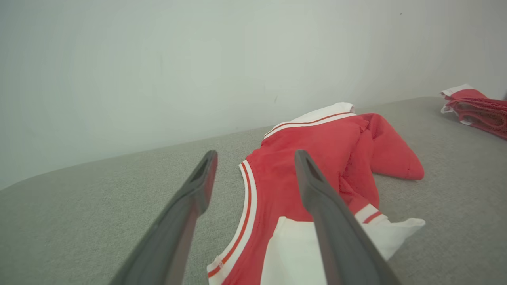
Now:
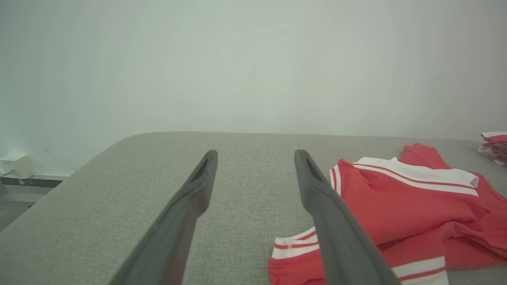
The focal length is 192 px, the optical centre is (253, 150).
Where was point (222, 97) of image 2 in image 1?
[130, 100]
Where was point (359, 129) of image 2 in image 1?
[310, 106]
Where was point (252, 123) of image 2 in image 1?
[182, 125]
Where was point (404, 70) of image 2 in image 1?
[347, 28]
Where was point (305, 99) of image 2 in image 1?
[241, 82]
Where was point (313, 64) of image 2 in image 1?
[240, 36]
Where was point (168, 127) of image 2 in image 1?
[69, 155]
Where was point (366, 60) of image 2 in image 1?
[304, 21]
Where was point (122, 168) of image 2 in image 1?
out of view
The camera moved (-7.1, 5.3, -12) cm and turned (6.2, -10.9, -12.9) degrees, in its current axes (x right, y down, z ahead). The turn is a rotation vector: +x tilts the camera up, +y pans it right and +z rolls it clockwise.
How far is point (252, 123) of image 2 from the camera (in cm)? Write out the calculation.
Match in image 1: (182, 125)
Lens distortion: small
With the camera's turn undone = (182, 125) rotated by (-6.2, 10.9, 12.9) degrees = (226, 136)
Parallax in x = 226 - 252 = -26 px
Pixels from centre = 226 - 253 = -27 px
Depth = (focal length · move right - pixels from centre · move ahead) / parallax = (192 · (-7.1) - (-27) · (-12)) / (-26) = (-1363.2 - 324) / (-26) = -1687.2 / (-26) = 64.9 cm
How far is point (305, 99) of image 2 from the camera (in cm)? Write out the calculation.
Match in image 1: (241, 82)
Lens distortion: small
With the camera's turn undone = (241, 82) rotated by (-6.2, 10.9, 12.9) degrees = (290, 107)
Parallax in x = 290 - 305 = -15 px
Pixels from centre = 290 - 253 = 37 px
Depth = (focal length · move right - pixels from centre · move ahead) / parallax = (192 · (-7.1) - 37 · (-12)) / (-15) = (-1363.2 - (-444)) / (-15) = -919.2 / (-15) = 61.3 cm
